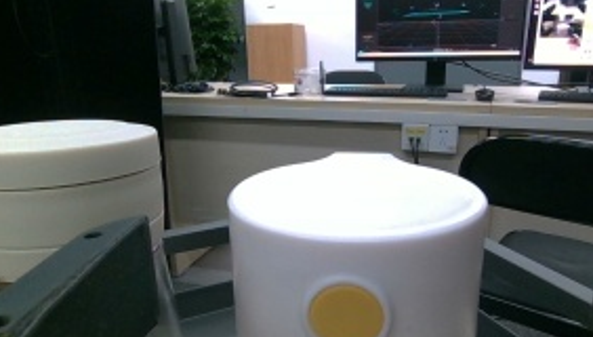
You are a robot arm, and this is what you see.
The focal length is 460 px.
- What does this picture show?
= It shows an office-like room with white rounded robot parts and dark grey bars up close, and a long desk with monitors, black chairs and a green plant behind them.
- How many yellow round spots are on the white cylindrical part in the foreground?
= There is one yellow round spot on it.
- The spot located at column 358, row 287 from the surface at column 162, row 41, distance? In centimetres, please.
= 226
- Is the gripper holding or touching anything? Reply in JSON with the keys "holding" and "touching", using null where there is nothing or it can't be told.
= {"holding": null, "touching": null}
